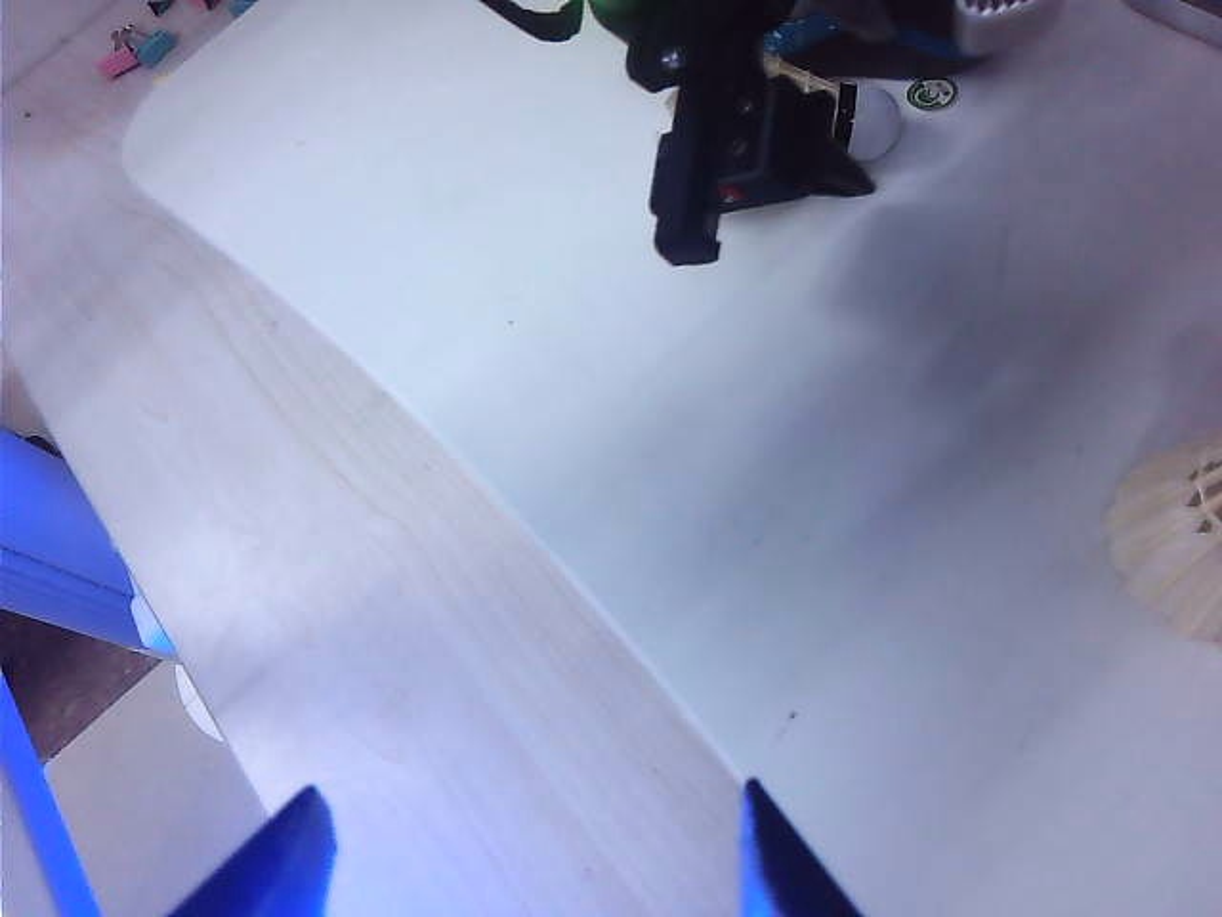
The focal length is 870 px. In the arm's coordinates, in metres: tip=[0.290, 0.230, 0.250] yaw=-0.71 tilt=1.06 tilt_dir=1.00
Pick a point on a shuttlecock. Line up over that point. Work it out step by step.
Shuttlecock: pixel (1165, 524)
Where the gripper would land: (741, 877)
Error right in the picture ≈ 0.125 m
Error up in the picture ≈ 0.091 m
Picture right, in the arm's axes = (cos(yaw), sin(yaw)) = (cos(-0.71), sin(-0.71)) = (0.758, -0.652)
Picture up, in the arm's axes = (-sin(yaw), cos(yaw)) = (0.652, 0.758)
Move = error right * picture right + error up * picture up = 0.125 * (0.758, -0.652) + 0.091 * (0.652, 0.758) = (0.154, -0.013) m
Target = tip + move = (0.290, 0.230) + (0.154, -0.013) = (0.444, 0.217) m
Distance to move = sqrt(0.154^2 + (-0.013)^2) = 0.155 m
Lined up before moving (within 0.02 m)? 0.155 >= 0.02, so no
